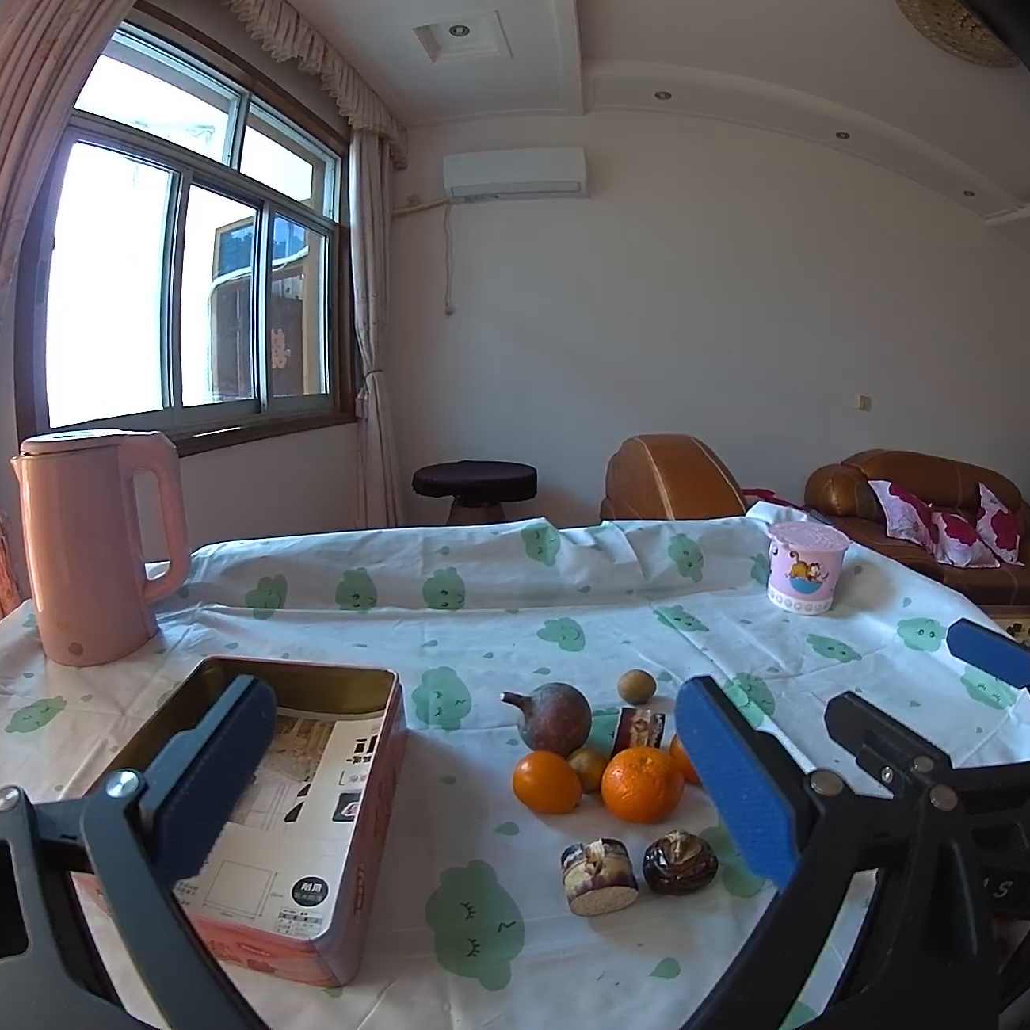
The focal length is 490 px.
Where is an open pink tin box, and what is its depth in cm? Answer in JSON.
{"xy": [361, 801], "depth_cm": 19.3}
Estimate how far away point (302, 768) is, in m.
0.268
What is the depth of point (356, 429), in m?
2.407
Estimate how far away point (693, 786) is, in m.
0.245
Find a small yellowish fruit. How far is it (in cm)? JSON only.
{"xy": [638, 686], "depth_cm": 32.8}
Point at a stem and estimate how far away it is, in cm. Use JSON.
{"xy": [515, 700], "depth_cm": 28.1}
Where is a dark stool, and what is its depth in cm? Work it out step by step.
Position in the image: (474, 482)
Opposite edges: (415, 492), (536, 492)
Span in the image = 536 - 415 = 121 px
Real span ≈ 55.9 cm
Distance = focal length * real span / span in the image = 490 * 55.9 / 121 = 226.4 cm
